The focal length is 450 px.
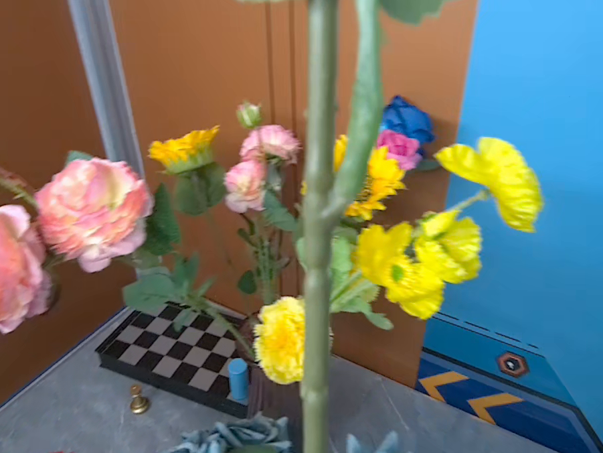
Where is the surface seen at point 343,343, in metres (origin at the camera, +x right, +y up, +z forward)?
(0.080, -0.202, 0.832)

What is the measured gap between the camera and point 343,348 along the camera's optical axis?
83.6cm

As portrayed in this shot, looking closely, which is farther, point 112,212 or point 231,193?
point 231,193

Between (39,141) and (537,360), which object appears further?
(39,141)

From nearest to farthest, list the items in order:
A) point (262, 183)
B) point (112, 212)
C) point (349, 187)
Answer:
point (349, 187)
point (112, 212)
point (262, 183)

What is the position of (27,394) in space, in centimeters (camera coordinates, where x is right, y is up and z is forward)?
(-46.2, -26.6, 77.6)

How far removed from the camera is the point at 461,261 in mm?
304

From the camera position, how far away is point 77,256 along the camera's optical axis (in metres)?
0.326

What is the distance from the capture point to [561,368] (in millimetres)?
633

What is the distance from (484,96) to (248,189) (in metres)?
0.302

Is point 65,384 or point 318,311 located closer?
point 318,311

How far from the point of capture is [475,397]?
0.727 metres

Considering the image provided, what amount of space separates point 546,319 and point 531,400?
14.4 centimetres

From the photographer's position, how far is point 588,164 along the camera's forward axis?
50.6 centimetres

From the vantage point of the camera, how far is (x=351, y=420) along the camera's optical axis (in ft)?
2.365

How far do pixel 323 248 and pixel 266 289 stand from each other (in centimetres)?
54.1

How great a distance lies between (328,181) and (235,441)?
291 mm

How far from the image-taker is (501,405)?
2.320ft

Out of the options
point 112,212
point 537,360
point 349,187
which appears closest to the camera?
point 349,187

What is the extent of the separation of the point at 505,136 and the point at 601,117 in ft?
0.326

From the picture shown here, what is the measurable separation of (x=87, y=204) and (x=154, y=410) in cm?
53.5

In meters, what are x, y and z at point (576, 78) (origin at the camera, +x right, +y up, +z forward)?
(0.297, 0.148, 0.476)

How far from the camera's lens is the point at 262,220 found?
1.926ft
